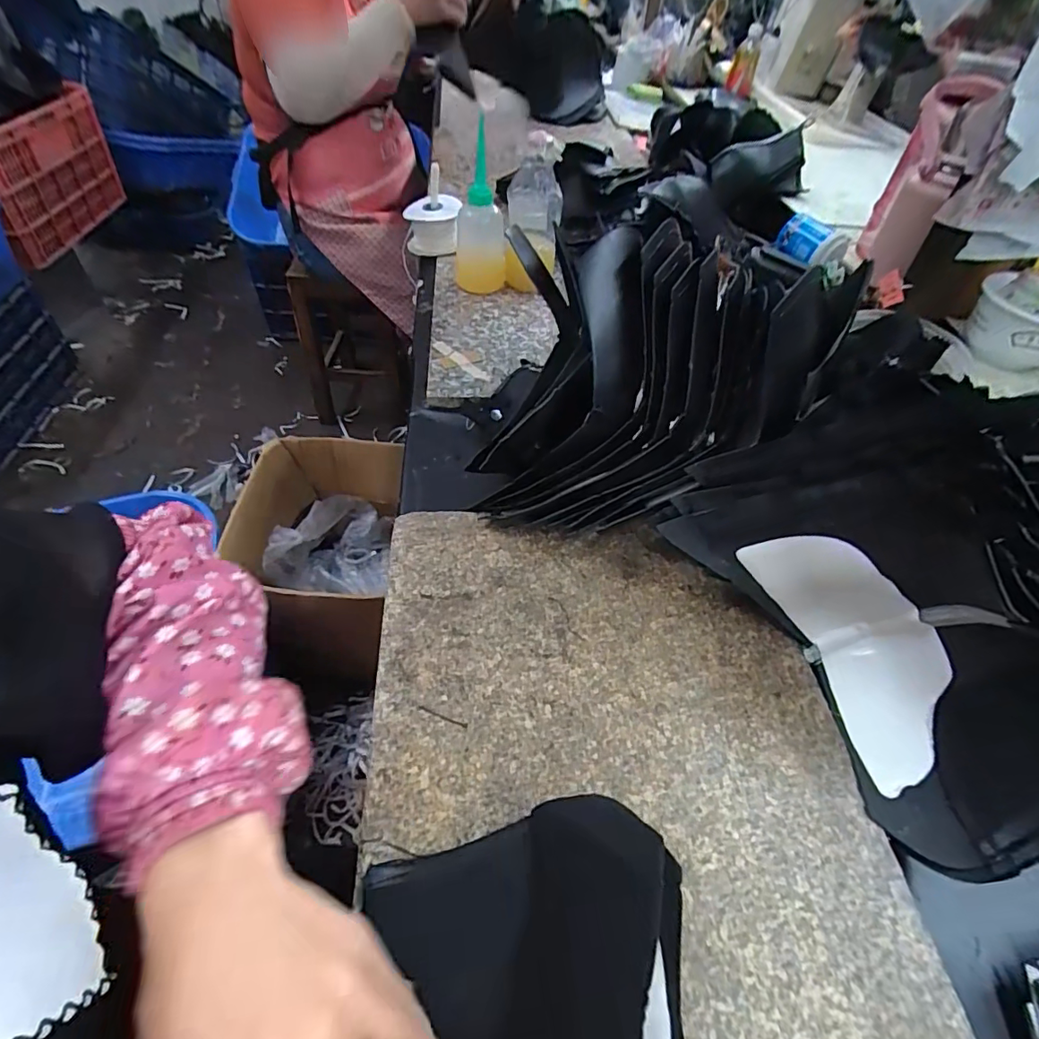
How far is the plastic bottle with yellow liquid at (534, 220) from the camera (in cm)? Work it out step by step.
Opposite edges: (534, 130), (533, 293)
Actual size ~ 20.5 cm
Apparent size = sqrt((534 - 533)**2 + (293 - 130)**2) = 163 px
Focal length ~ 520 px
Depth = focal length * actual size / apparent size = 520 * 20.5 / 163 = 65.4 cm
